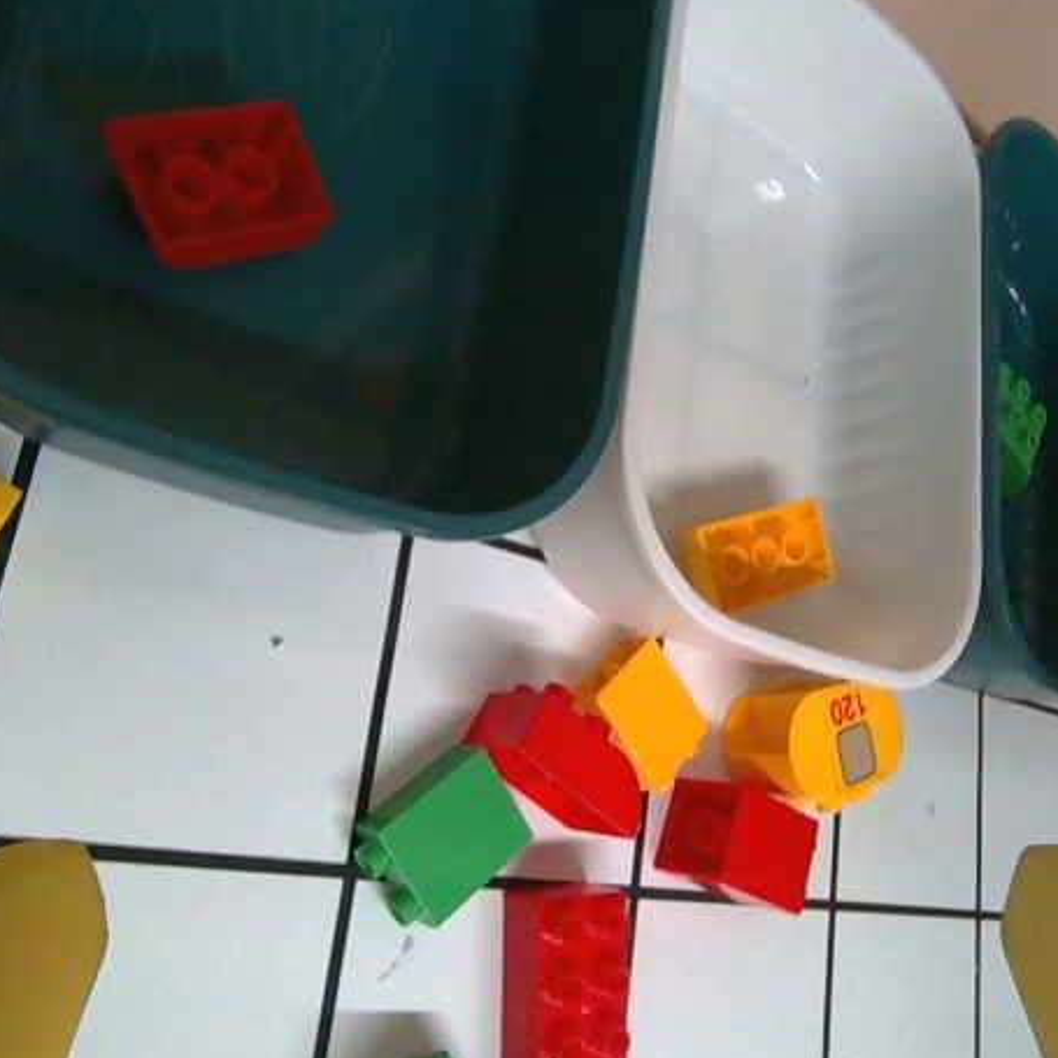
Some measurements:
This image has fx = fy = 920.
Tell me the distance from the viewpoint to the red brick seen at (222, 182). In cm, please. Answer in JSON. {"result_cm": 22.6}
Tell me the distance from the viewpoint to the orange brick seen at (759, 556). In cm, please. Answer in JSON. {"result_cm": 32.6}
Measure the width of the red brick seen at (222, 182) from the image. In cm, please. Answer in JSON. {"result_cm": 4.7}
